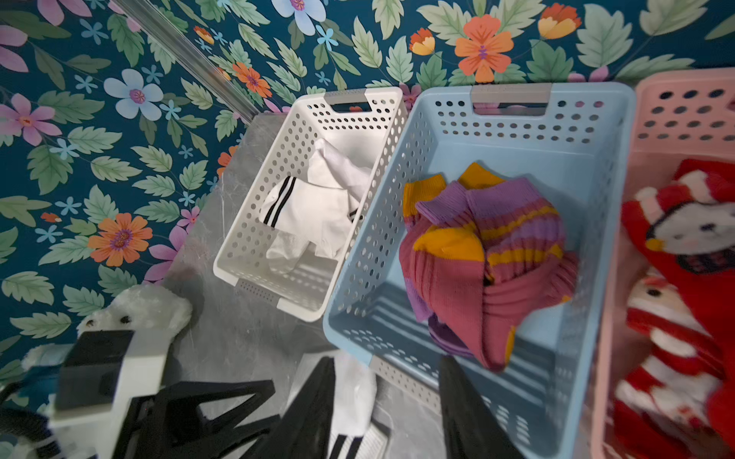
fingertip-to-blue basket seen at column 516, row 131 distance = 31.4 cm.
fingers to the pink basket seen at column 676, row 119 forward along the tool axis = 19.2 cm.
end effector lateral offset to the white socks seen at column 314, row 211 = 9.5 cm to the left.
viewer distance to the white socks seen at column 314, row 211 = 37.0 cm.
fingertip-to-maroon socks seen at column 477, row 258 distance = 17.6 cm.
TCP vertical move in camera frame for the pink basket seen at column 676, row 119 = Up.
the pink basket seen at column 676, row 119 lateral side relative to the gripper = Right.
